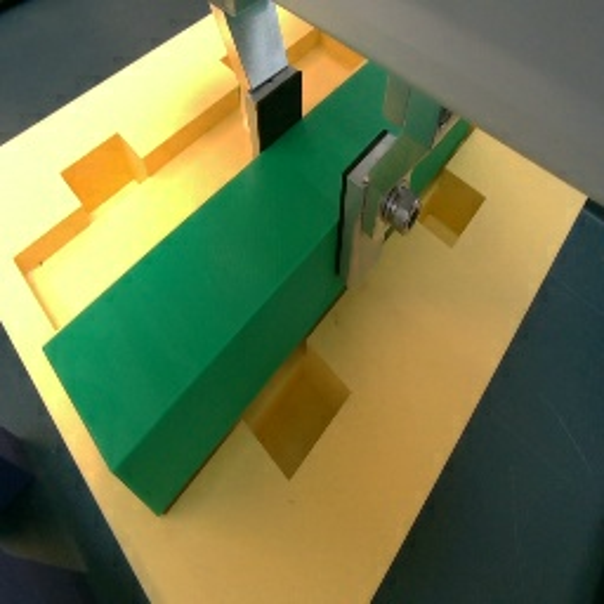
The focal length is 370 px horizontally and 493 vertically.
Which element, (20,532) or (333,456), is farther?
(20,532)

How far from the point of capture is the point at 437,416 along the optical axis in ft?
0.428

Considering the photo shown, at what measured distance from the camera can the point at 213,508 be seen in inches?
4.63

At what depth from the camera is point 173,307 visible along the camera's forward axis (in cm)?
10.4

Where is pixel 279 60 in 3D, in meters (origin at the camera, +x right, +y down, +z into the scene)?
(-0.006, -0.065, 0.131)

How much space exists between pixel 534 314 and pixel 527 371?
0.098 ft

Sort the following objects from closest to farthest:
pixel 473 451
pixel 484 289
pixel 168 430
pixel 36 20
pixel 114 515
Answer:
pixel 168 430 < pixel 114 515 < pixel 484 289 < pixel 473 451 < pixel 36 20

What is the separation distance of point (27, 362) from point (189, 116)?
119 millimetres

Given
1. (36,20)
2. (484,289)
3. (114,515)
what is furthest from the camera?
(36,20)

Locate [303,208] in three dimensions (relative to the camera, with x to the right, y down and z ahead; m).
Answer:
(0.003, -0.023, 0.121)

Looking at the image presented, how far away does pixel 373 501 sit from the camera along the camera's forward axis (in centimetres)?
11.9

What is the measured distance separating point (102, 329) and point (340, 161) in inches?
3.42

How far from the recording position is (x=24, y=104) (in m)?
0.287

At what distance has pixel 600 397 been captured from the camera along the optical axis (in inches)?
7.51

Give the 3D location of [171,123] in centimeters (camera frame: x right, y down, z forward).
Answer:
(-6.7, -7.2, 19.7)

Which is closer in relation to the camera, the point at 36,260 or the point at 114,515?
the point at 114,515

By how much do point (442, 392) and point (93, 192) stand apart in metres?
0.189

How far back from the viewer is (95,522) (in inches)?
6.52

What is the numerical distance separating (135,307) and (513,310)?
0.141 meters

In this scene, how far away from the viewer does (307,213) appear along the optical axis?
0.395 ft

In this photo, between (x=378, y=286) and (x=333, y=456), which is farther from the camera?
(x=378, y=286)

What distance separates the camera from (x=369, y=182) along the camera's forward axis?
0.344 ft

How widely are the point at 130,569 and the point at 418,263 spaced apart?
16.0cm
